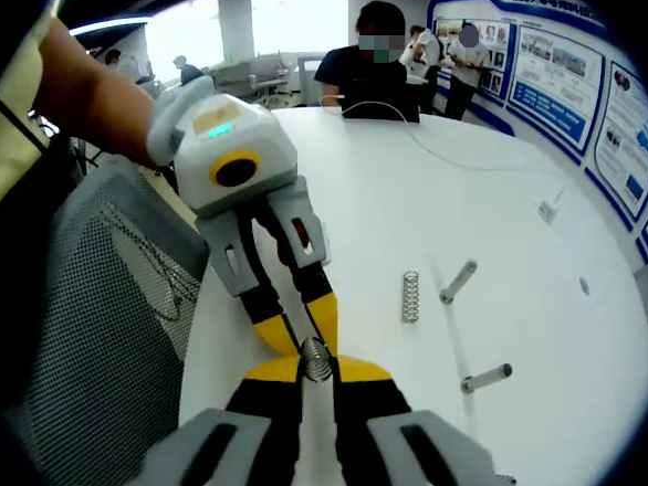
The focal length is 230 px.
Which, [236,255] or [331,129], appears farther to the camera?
[331,129]

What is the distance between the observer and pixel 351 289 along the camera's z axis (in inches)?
8.89

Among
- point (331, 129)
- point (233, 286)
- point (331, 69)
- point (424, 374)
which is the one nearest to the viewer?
point (233, 286)

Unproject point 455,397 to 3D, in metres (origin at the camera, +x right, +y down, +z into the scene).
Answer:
(0.116, 0.134, 0.147)

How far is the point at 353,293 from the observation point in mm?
223

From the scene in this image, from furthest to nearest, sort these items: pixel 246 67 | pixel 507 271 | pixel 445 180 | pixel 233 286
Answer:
1. pixel 246 67
2. pixel 445 180
3. pixel 507 271
4. pixel 233 286

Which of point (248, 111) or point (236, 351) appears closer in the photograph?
point (248, 111)

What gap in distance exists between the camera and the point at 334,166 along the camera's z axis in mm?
386

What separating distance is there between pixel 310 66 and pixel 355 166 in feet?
3.881

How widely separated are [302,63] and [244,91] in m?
3.334

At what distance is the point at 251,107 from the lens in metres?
0.104

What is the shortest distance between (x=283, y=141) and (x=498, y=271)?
11.34 inches

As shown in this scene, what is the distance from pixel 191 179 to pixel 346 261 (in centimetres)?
18.0

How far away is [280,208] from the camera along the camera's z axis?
0.156 metres

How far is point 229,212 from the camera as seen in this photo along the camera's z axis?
0.500ft

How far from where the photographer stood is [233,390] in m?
0.156

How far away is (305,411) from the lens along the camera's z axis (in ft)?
0.485

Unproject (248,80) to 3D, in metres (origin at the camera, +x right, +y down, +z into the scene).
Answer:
(-1.374, -3.028, 3.376)

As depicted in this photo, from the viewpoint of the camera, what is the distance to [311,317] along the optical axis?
151mm

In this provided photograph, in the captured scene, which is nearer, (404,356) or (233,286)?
(233,286)

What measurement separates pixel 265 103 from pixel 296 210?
4015 millimetres

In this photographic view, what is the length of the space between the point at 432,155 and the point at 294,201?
0.409m

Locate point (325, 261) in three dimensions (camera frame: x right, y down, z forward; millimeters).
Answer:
(1, 13, 160)
